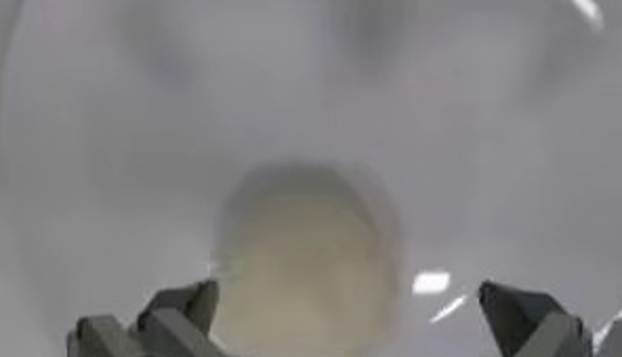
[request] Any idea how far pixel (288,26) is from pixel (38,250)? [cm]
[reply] 15.9 cm
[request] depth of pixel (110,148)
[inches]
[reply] 12.8 in
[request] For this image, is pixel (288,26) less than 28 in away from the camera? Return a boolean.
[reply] true
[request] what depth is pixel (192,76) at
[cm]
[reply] 32.7 cm
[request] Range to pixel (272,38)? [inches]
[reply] 12.9 in
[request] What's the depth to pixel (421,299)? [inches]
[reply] 13.4 in
